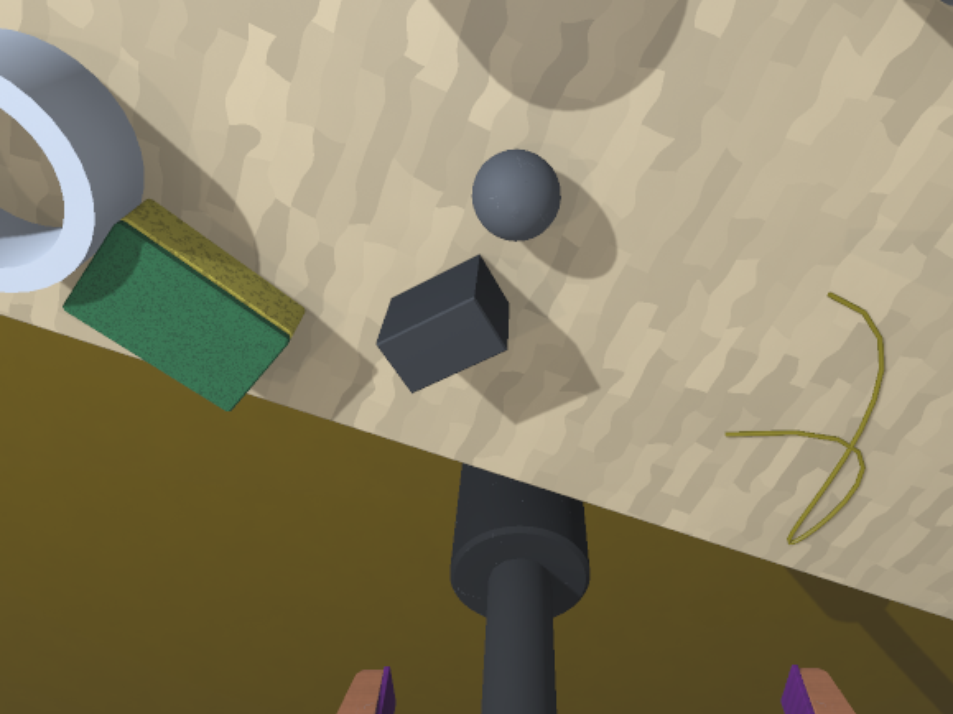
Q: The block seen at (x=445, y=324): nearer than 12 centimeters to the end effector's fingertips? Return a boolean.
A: False
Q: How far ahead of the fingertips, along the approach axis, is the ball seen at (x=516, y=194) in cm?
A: 23.1 centimeters.
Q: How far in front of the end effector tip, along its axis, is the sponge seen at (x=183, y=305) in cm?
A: 23.4 centimeters.
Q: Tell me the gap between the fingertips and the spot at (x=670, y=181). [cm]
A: 27.6 centimeters.
